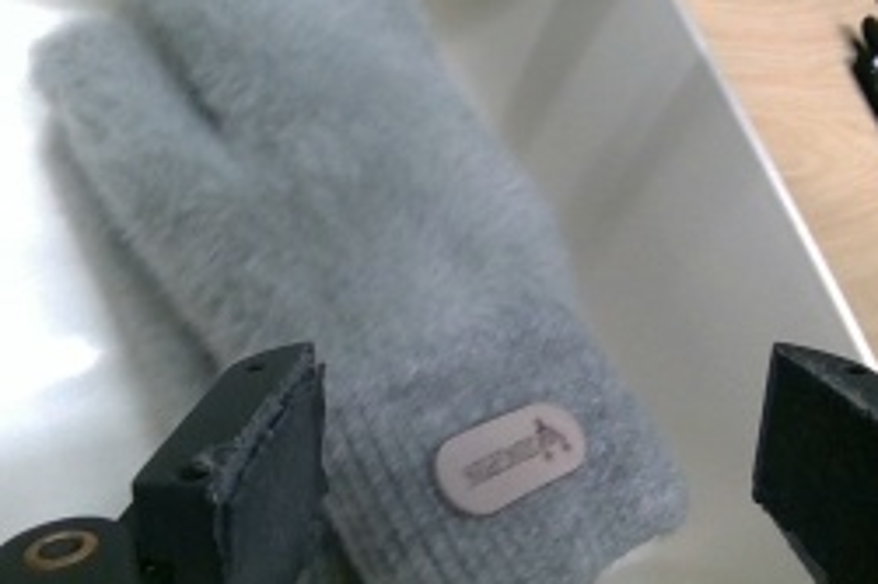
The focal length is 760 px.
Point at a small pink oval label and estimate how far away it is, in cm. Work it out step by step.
Location: (505, 459)
Opposite edges: (491, 419), (527, 491)
Apparent size = √((527 − 491)² + (491 − 419)²) = 80 px
Actual size ≈ 1.6 cm
Depth = focal length × actual size ÷ apparent size = 760 × 1.6 ÷ 80 = 15.2 cm
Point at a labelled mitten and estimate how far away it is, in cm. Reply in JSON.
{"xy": [330, 211], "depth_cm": 15.8}
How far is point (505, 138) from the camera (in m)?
0.258
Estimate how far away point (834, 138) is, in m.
0.423
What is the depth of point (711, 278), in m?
0.204
